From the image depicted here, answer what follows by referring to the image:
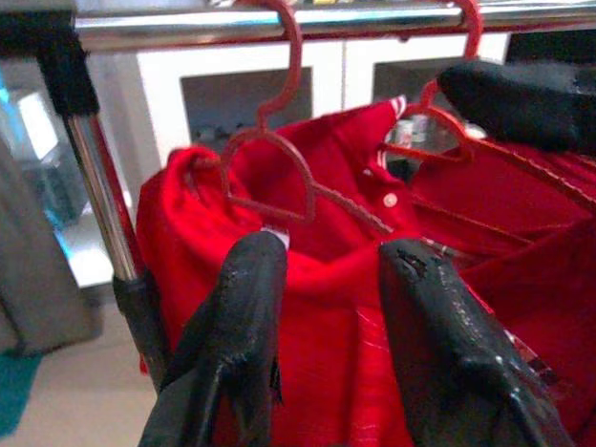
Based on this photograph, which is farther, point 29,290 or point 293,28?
point 29,290

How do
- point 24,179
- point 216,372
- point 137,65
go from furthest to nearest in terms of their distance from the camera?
point 24,179, point 137,65, point 216,372

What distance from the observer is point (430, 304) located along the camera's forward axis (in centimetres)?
6.8

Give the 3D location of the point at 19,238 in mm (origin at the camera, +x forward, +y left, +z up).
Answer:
(874, 633, -34)

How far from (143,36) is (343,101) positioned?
613 millimetres

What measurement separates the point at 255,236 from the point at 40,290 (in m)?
1.053

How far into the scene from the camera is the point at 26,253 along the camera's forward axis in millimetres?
888

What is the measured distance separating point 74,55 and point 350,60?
2.050 feet

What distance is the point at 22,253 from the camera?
2.903 feet

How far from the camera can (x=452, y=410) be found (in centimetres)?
6.2

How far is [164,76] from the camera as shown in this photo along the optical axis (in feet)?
2.080

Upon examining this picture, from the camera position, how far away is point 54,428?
86.1cm

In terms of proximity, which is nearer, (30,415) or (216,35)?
(216,35)

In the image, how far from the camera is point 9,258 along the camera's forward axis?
0.881 metres

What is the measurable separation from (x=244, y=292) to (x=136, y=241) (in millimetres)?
209

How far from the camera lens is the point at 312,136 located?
28.8 cm

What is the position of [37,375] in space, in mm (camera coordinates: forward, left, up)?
(966, 654, -383)
